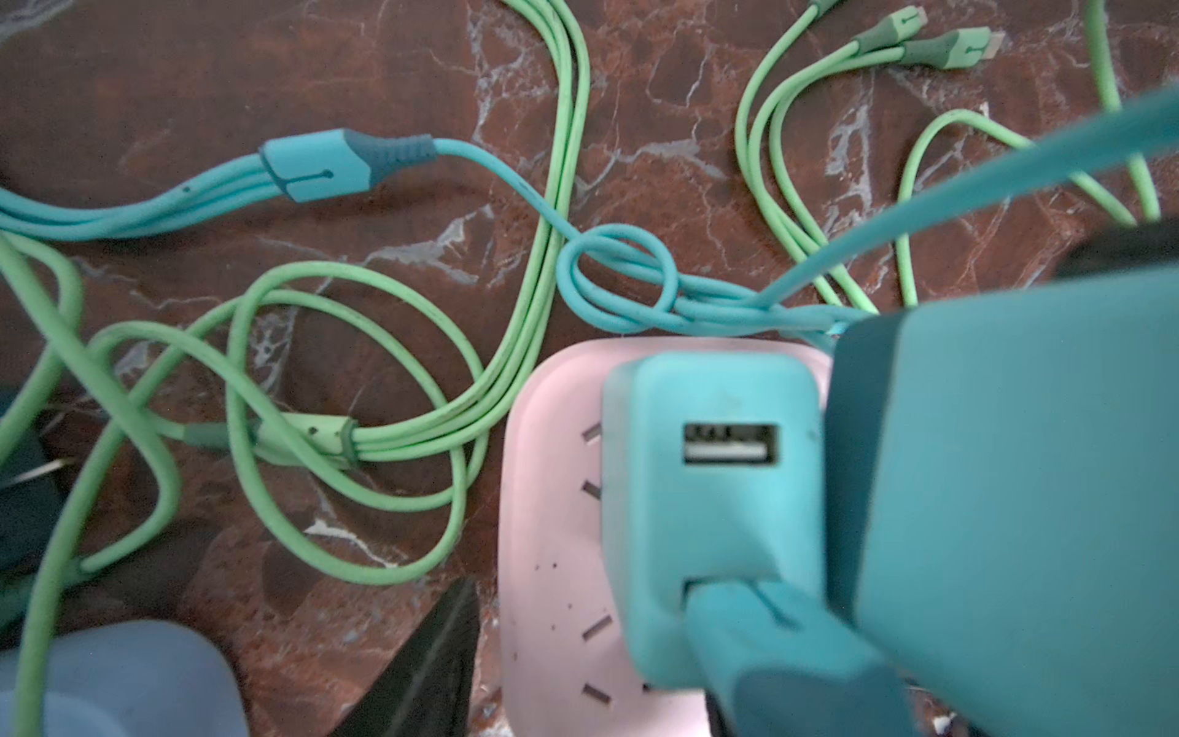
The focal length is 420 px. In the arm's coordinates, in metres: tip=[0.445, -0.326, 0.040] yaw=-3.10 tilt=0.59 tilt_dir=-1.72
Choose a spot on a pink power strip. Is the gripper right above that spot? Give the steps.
Pink power strip: pixel (575, 689)
Spot straight below the gripper: (583, 606)
Error right in the image ≈ -0.003 m
Error up in the image ≈ -0.016 m
Image right, in the arm's axes = (cos(yaw), sin(yaw)) = (cos(-3.10), sin(-3.10)) = (-0.999, -0.042)
Image up, in the arm's axes = (-sin(yaw), cos(yaw)) = (0.042, -0.999)
Move = error right × image right + error up × image up = -0.003 × (-0.999, -0.042) + (-0.016) × (0.042, -0.999) = (0.002, 0.016) m
Target = tip + move = (0.445, -0.326) + (0.002, 0.016) = (0.447, -0.310) m
Distance to move = √(0.002² + 0.016²) = 0.016 m
Lined up (within 0.02 m)? 0.016 < 0.02, so yes
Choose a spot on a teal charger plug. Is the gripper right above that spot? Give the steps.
Teal charger plug: pixel (710, 421)
Spot straight below the gripper: (583, 606)
Error right in the image ≈ 0.010 m
Error up in the image ≈ 0.040 m
Image right, in the arm's axes = (cos(yaw), sin(yaw)) = (cos(-3.10), sin(-3.10)) = (-0.999, -0.042)
Image up, in the arm's axes = (-sin(yaw), cos(yaw)) = (0.042, -0.999)
Move = error right × image right + error up × image up = 0.010 × (-0.999, -0.042) + 0.040 × (0.042, -0.999) = (-0.008, -0.040) m
Target = tip + move = (0.445, -0.326) + (-0.008, -0.040) = (0.437, -0.366) m
Distance to move = √((-0.008)² + (-0.040)²) = 0.041 m
Lined up (within 0.02 m)? 0.041 ≥ 0.02, so no
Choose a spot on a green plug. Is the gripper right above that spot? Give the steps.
Green plug: pixel (964, 47)
Spot straight below the gripper: (583, 606)
Error right in the image ≈ 0.140 m
Error up in the image ≈ 0.162 m
Image right, in the arm's axes = (cos(yaw), sin(yaw)) = (cos(-3.10), sin(-3.10)) = (-0.999, -0.042)
Image up, in the arm's axes = (-sin(yaw), cos(yaw)) = (0.042, -0.999)
Move = error right × image right + error up × image up = 0.140 × (-0.999, -0.042) + 0.162 × (0.042, -0.999) = (-0.133, -0.168) m
Target = tip + move = (0.445, -0.326) + (-0.133, -0.168) = (0.312, -0.494) m
Distance to move = √((-0.133)² + (-0.168)²) = 0.214 m
Lined up (within 0.02 m)? 0.214 ≥ 0.02, so no
